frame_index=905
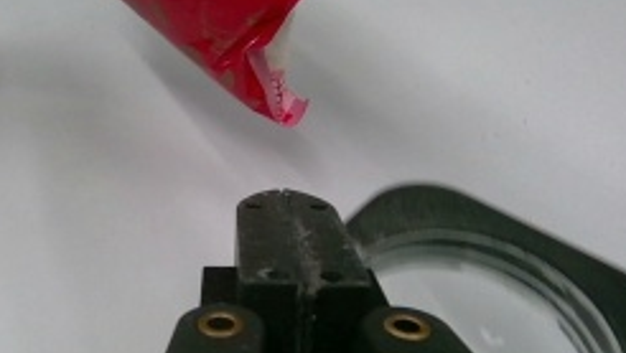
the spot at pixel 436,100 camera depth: 31.6 cm
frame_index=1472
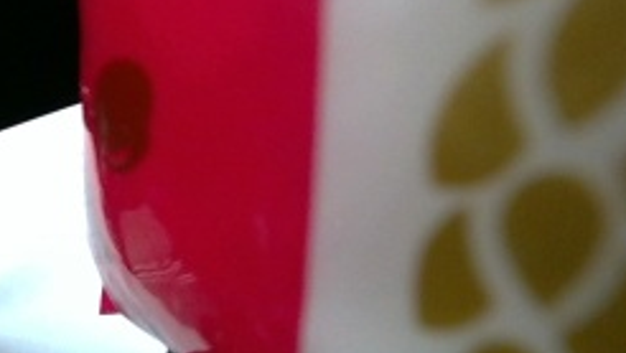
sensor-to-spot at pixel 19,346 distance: 21.4 cm
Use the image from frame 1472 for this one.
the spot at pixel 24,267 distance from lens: 25.4 cm
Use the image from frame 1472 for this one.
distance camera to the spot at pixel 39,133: 36.9 cm
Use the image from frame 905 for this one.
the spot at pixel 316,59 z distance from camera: 34.3 cm
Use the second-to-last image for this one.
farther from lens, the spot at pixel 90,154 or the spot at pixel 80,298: the spot at pixel 90,154
